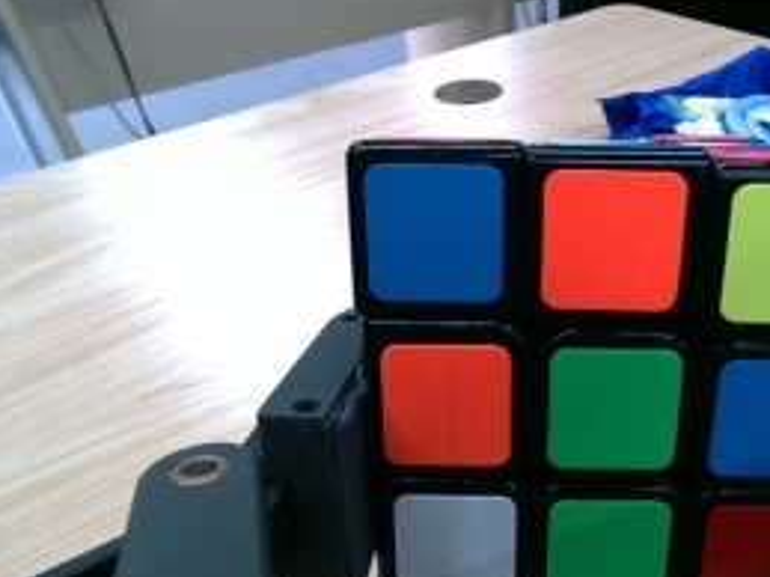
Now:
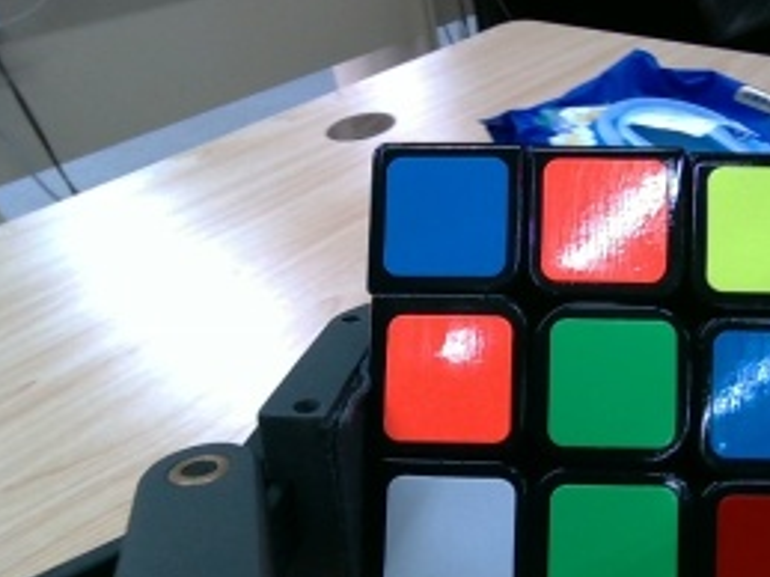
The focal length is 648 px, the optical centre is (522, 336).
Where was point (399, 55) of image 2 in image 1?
[478, 27]
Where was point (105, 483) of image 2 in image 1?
[234, 403]
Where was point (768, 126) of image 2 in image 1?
out of view
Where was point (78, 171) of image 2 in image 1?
[160, 108]
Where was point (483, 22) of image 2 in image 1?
[565, 2]
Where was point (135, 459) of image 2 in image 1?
[262, 385]
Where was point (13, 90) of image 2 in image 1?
[103, 19]
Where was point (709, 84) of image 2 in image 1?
out of view
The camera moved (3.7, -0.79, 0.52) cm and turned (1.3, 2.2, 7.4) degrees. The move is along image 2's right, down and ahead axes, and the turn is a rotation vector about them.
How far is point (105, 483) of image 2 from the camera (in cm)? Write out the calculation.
In image 1: (234, 403)
Lens distortion: small
With the camera's turn undone = (234, 403) rotated by (-1.3, -2.2, -7.4) degrees = (215, 458)
Disparity in x = 215 - 105 = 110 px
Pixels from centre = 215 - 522 = -307 px
Depth = (focal length * move right - pixels from centre * move ahead) / disparity = (648 * 3.7 - (-307) * 0.52) / 110 = (2397.6 - (-159.64)) / 110 = 2557.24 / 110 = 23.2 cm
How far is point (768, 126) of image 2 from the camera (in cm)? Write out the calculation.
In image 1: out of view, so can't triangulate
Depth by eye: about 32.9 cm
